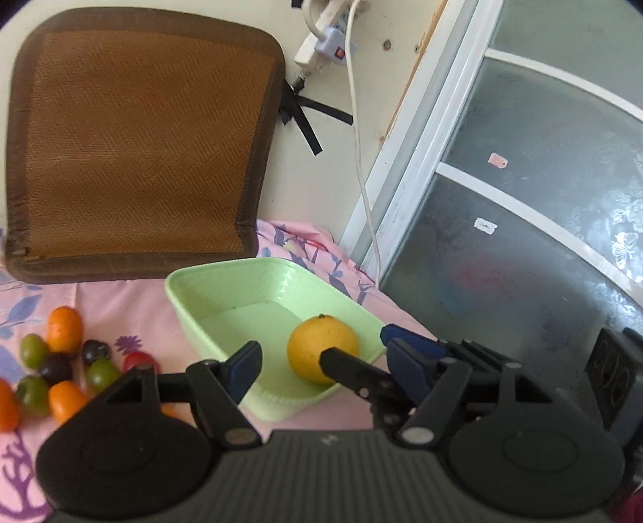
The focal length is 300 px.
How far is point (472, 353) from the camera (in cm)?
19.3
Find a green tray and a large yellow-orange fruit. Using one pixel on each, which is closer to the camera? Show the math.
Green tray: at (226, 304), depth ≈ 30.6 cm
Large yellow-orange fruit: at (320, 333), depth ≈ 24.1 cm
Compare the depths: 24.1 < 30.6
Answer: large yellow-orange fruit
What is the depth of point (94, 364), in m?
0.154
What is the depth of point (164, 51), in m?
0.239
